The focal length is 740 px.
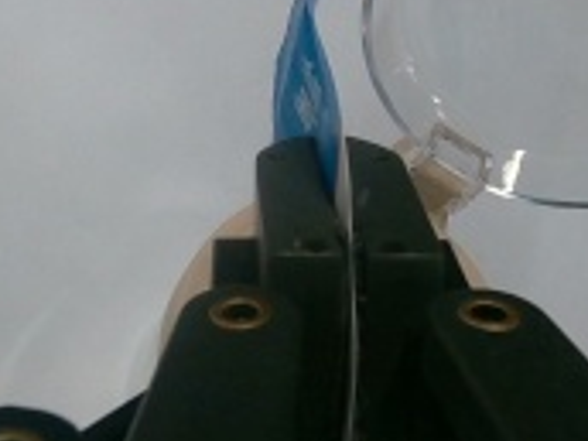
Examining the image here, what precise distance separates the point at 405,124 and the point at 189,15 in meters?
0.154

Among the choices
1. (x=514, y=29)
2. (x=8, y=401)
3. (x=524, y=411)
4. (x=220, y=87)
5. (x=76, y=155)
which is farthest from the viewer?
(x=220, y=87)

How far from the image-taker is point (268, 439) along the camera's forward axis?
0.061 meters

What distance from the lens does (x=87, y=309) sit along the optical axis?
0.790 feet

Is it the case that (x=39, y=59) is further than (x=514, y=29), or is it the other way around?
(x=39, y=59)

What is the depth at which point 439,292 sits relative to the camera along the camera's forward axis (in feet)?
0.287

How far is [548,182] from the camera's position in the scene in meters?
0.164

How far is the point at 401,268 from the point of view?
8.7 centimetres

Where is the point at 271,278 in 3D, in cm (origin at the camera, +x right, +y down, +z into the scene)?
(-0.3, 0.7, 8.8)

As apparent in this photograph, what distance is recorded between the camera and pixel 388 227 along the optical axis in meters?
0.093

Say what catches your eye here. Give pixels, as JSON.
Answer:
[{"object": "blue top strip", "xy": [302, 87]}]

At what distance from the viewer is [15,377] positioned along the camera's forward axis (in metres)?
0.226

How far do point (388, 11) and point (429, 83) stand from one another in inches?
0.75

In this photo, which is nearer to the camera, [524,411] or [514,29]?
[524,411]

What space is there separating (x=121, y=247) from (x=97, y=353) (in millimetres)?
37

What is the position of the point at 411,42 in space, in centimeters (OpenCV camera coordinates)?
(2.5, -3.8, 15.9)

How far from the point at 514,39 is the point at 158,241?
0.144 metres

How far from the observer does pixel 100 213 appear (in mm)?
254
